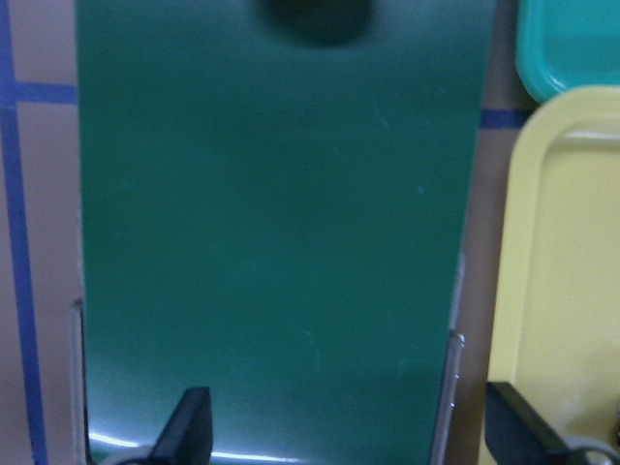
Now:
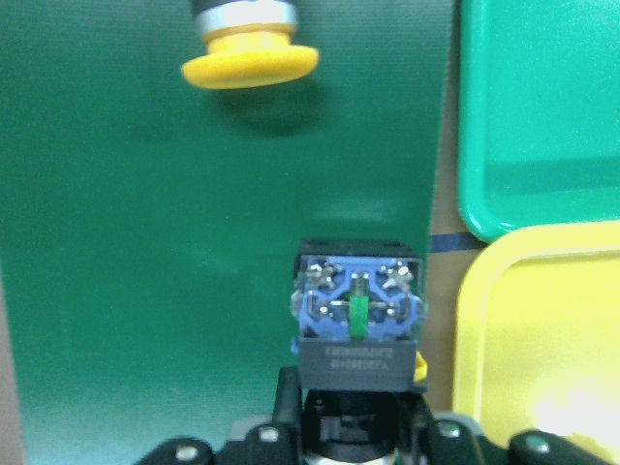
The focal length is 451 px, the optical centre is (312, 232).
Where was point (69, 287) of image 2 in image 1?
[137, 60]
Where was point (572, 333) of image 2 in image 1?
out of view
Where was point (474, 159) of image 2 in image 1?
[538, 13]
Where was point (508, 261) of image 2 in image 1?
[565, 123]
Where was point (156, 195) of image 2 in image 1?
out of view
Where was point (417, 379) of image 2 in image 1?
moved
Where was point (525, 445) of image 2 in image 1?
on the gripper
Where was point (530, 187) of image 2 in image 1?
[593, 67]
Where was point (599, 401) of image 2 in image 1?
out of view
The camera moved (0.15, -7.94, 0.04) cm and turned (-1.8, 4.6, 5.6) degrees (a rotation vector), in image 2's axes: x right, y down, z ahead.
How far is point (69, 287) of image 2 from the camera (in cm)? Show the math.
In image 1: (137, 60)
Lens distortion: small
Corrected for the turn = (137, 60) rotated by (1.8, -4.6, -5.6) degrees = (74, 58)
Parallax in y = 58 - 287 = -229 px
Pixels from centre = 58 - 232 = -174 px
Depth = (focal length · move down - pixels from centre · move ahead) / parallax = (451 · (-7.94) - (-174) · 0.04) / (-229) = (-3580.94 - (-6.96)) / (-229) = -3573.98 / (-229) = 15.6 cm
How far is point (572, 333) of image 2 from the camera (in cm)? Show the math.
In image 1: out of view, so can't triangulate
Depth by eye ≈ 25.4 cm
